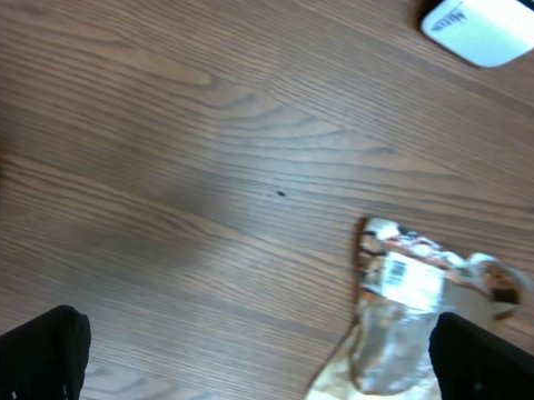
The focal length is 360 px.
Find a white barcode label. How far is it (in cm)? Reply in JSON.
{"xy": [413, 279], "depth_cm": 36.9}
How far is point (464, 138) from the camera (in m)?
0.363
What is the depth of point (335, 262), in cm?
35.6
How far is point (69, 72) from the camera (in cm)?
30.5
